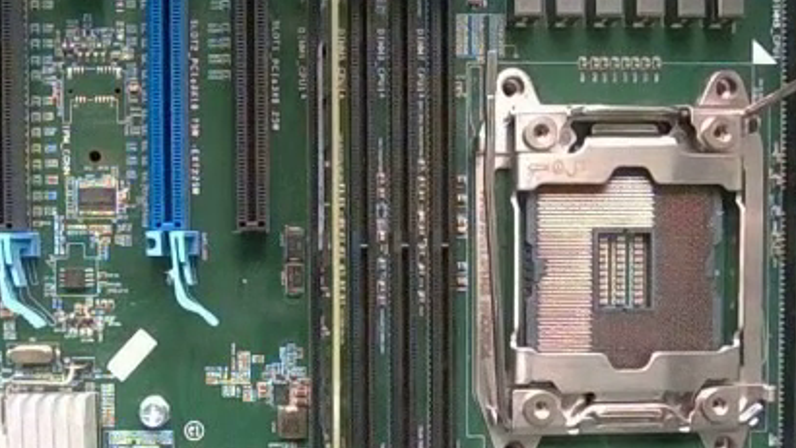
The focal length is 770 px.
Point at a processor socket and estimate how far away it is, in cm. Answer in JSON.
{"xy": [618, 222], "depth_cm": 19.6}
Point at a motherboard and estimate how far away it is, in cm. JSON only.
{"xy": [311, 136], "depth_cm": 19.5}
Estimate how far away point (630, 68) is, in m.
0.20
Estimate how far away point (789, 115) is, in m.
0.20
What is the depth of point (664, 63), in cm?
19.8
